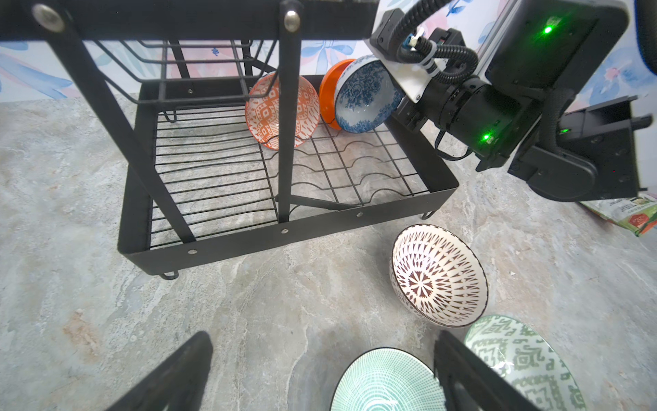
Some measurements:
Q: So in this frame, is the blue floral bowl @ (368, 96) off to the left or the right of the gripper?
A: right
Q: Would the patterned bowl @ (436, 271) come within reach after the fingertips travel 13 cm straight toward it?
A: nope
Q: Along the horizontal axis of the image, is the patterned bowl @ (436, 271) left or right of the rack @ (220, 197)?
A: right
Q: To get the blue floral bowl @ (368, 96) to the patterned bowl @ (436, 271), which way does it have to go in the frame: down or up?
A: down
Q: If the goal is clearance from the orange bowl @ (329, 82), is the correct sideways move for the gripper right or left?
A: left
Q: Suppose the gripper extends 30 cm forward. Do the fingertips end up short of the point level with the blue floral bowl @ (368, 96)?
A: yep
